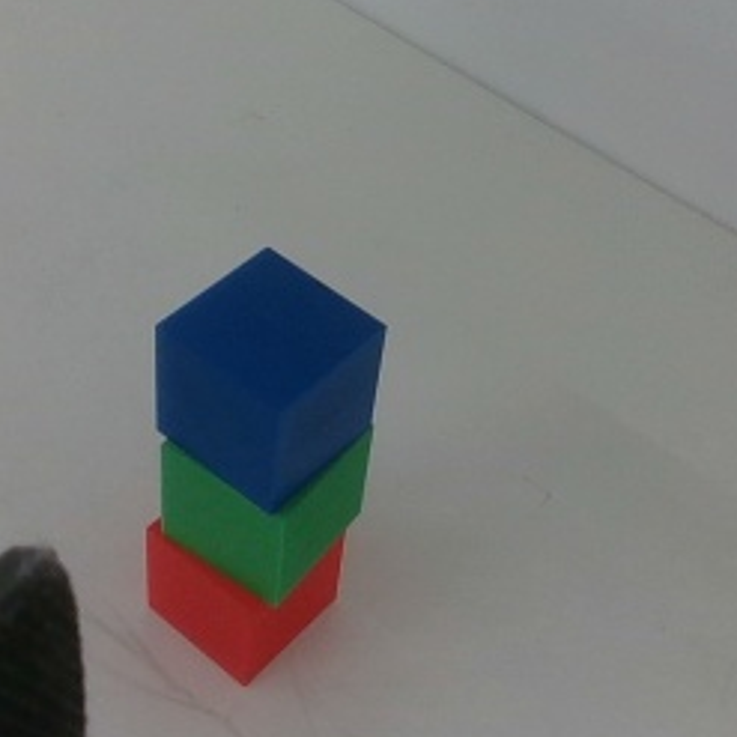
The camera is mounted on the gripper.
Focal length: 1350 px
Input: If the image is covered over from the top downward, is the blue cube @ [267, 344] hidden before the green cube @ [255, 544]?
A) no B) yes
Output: B
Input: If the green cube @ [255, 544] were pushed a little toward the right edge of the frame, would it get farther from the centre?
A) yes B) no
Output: B
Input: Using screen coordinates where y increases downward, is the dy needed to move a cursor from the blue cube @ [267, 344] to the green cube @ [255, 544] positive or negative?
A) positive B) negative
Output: A
